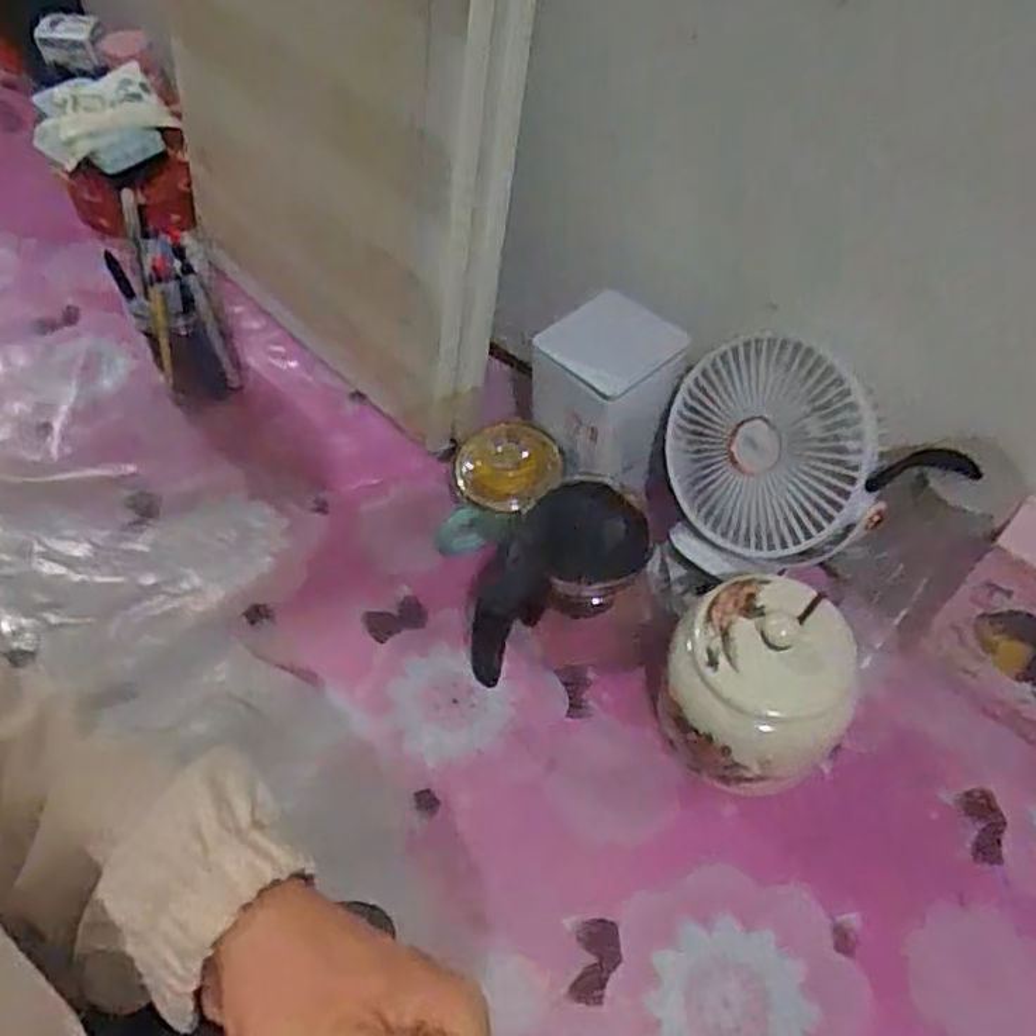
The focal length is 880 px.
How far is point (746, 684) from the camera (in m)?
0.526
